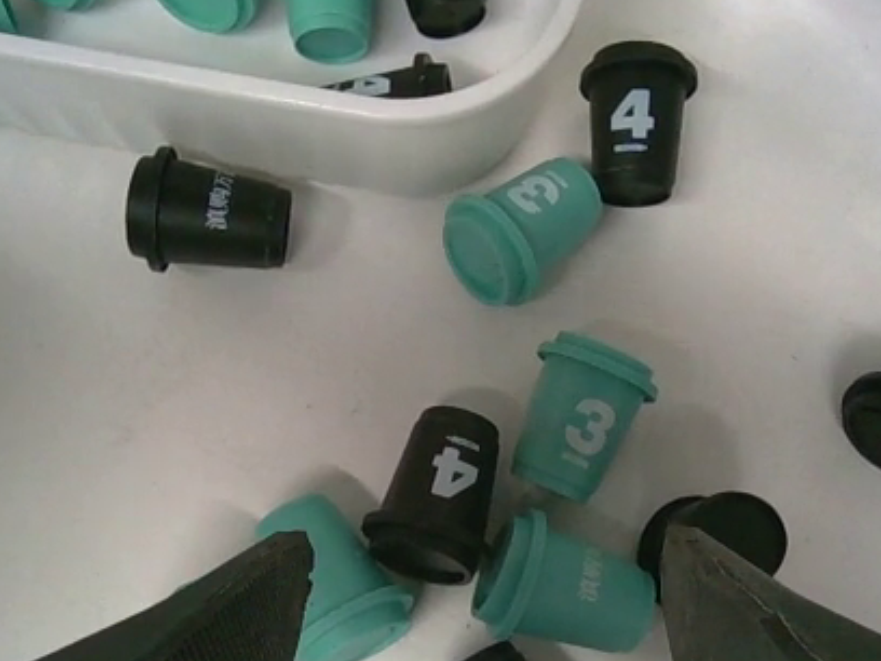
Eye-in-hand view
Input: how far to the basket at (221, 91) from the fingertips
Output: approximately 140 mm
